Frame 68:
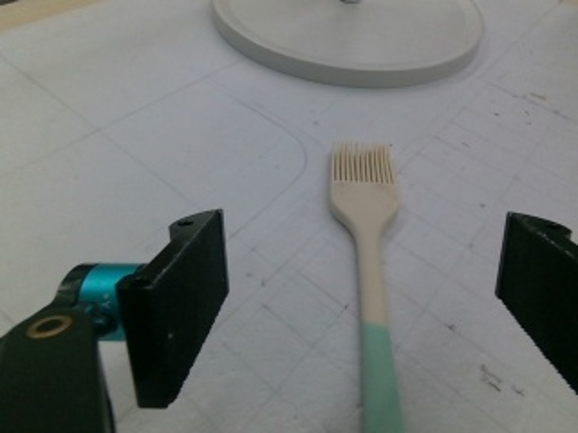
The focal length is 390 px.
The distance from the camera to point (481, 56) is 282 millimeters.
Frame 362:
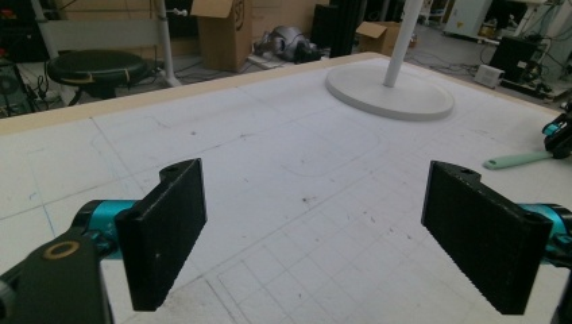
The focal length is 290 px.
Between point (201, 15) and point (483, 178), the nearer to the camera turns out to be point (483, 178).
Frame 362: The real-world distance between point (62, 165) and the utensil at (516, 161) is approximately 479 millimeters.
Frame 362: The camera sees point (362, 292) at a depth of 190 millimeters.
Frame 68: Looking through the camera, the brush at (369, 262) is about 158 millimeters away.
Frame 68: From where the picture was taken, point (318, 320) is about 146 millimeters away.
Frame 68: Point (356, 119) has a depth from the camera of 225 millimeters.
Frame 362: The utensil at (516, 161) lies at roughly 341 millimeters from the camera.
